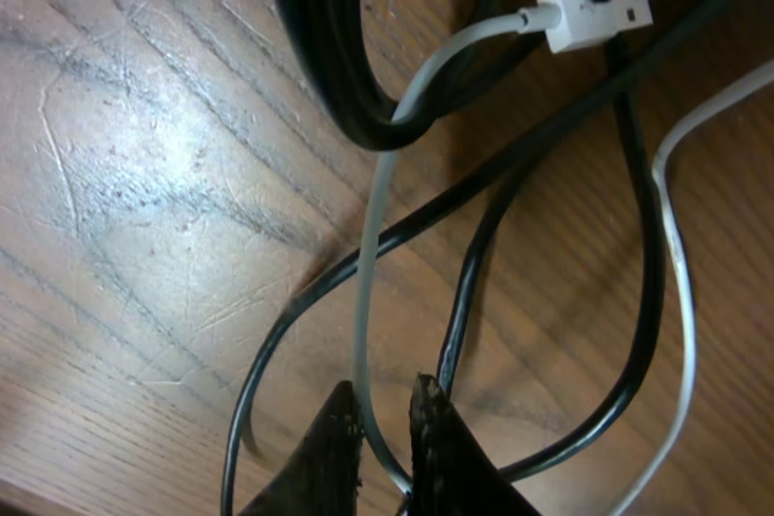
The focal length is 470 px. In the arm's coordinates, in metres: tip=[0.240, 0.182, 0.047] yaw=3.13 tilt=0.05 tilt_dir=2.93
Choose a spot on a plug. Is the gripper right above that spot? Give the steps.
Plug: pixel (586, 33)
Where the gripper would land: (366, 290)
Offset right in the image ≈ 0.046 m
Offset up in the image ≈ 0.074 m
Image right, in the arm's axes = (cos(yaw), sin(yaw)) = (cos(3.13), sin(3.13)) = (-1.000, 0.012)
Image up, in the arm's axes = (-sin(yaw), cos(yaw)) = (-0.012, -1.000)
Move = offset right · image right + offset up · image up = 0.046 · (-1.000, 0.012) + 0.074 · (-0.012, -1.000) = (-0.047, -0.073) m
Target = tip + move = (0.240, 0.182) + (-0.047, -0.073) = (0.193, 0.109) m
Length of the move = √((-0.047)² + (-0.073)²) = 0.087 m
Lined up (within 0.02 m)? 0.087 ≥ 0.02, so no
